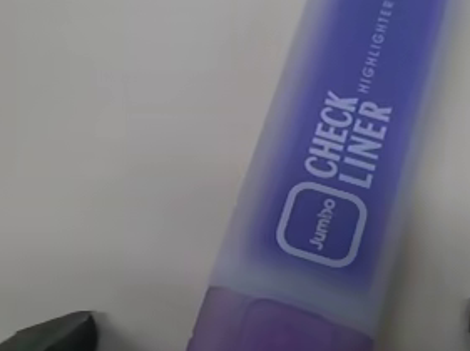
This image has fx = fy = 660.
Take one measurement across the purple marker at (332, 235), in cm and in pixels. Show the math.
Physical size: about 2.5 cm
Edge pixels: (236, 208), (393, 253)
Size in pixels = sqrt((393 - 236)^2 + (253 - 208)^2) = 163 px
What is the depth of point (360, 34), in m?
0.109
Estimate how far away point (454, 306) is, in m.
0.108
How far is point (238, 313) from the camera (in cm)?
9.8
